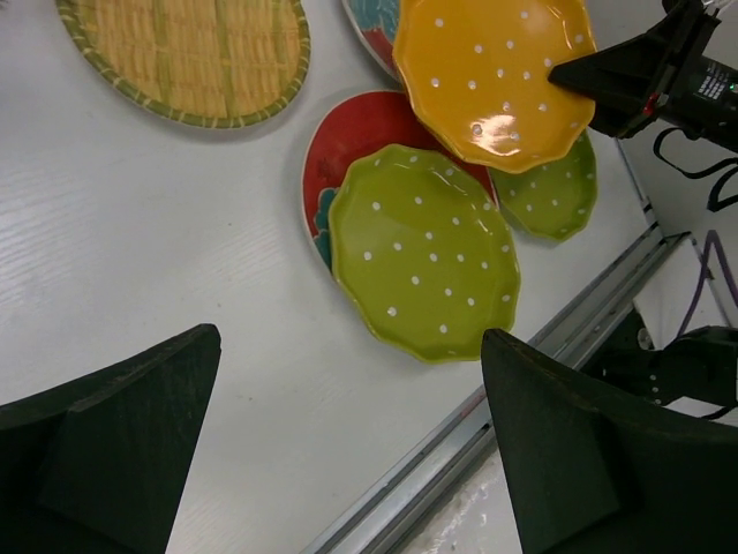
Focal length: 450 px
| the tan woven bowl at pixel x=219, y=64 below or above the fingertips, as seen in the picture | Above. |
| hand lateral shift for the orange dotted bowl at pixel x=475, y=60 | Right by 9.7 cm. |
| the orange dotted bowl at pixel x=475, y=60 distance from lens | 37.4 cm. |
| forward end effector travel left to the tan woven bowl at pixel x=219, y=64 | 26.3 cm. |
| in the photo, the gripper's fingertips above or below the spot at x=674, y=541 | Above. |
